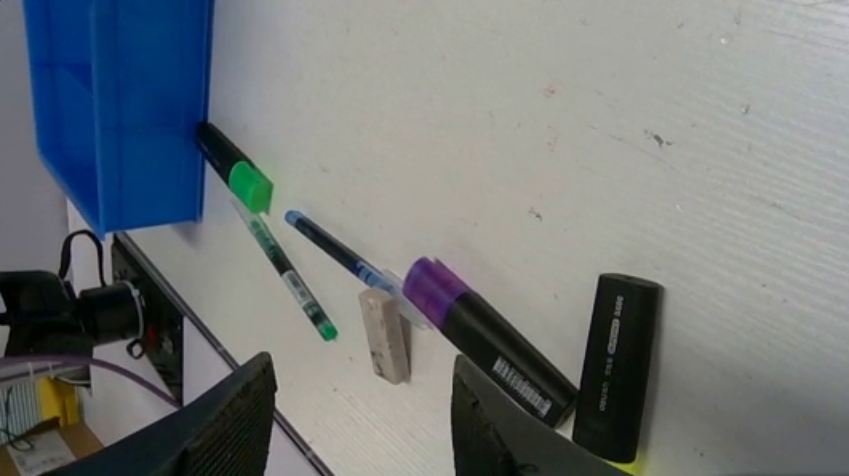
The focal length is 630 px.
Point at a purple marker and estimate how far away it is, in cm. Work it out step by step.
Pixel: (464, 318)
Edges: (411, 268), (568, 414)
Apparent span = √((568 − 411)² + (414 − 268)²) = 214 px
Real span ≈ 10.5 cm
Distance = focal length × real span ÷ apparent span = 630 × 10.5 ÷ 214 = 30.9 cm
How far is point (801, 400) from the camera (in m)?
0.206
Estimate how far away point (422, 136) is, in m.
0.318
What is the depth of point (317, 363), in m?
0.441
